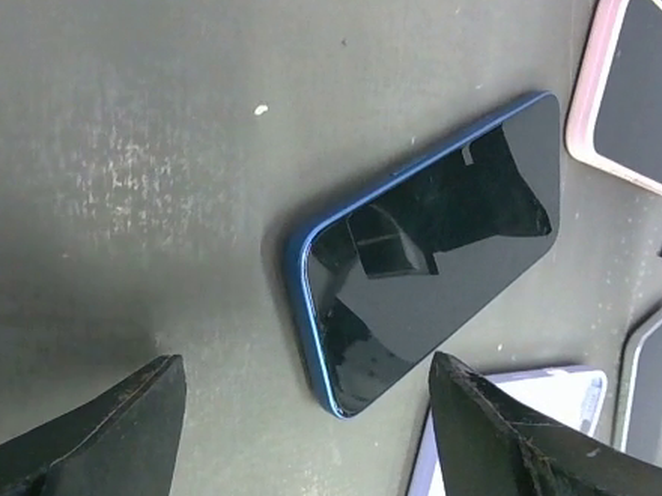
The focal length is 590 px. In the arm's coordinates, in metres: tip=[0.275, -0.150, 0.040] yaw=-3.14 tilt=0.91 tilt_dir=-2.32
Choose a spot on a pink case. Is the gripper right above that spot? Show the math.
Pink case: at (605, 29)
Where the gripper would land: (242, 342)
Offset right in the image ≈ 0.177 m
Offset up in the image ≈ 0.102 m
Image right, in the arm's axes = (cos(yaw), sin(yaw)) = (cos(-3.14), sin(-3.14)) = (-1.000, -0.002)
Image up, in the arm's axes = (-sin(yaw), cos(yaw)) = (0.002, -1.000)
Move = offset right × image right + offset up × image up = 0.177 × (-1.000, -0.002) + 0.102 × (0.002, -1.000) = (-0.177, -0.102) m
Target = tip + move = (0.275, -0.150) + (-0.177, -0.102) = (0.098, -0.252) m
Distance to move = √((-0.177)² + (-0.102)²) = 0.204 m
Lined up (within 0.02 m)? 0.204 ≥ 0.02, so no
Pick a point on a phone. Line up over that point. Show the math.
Phone: at (394, 266)
Where the gripper would land: (242, 342)
Offset right in the image ≈ 0.053 m
Offset up in the image ≈ 0.017 m
Image right, in the arm's axes = (cos(yaw), sin(yaw)) = (cos(-3.14), sin(-3.14)) = (-1.000, -0.002)
Image up, in the arm's axes = (-sin(yaw), cos(yaw)) = (0.002, -1.000)
Move = offset right × image right + offset up × image up = 0.053 × (-1.000, -0.002) + 0.017 × (0.002, -1.000) = (-0.053, -0.017) m
Target = tip + move = (0.275, -0.150) + (-0.053, -0.017) = (0.222, -0.167) m
Distance to move = √((-0.053)² + (-0.017)²) = 0.056 m
Lined up to begin with (within 0.02 m)? 0.056 ≥ 0.02, so no
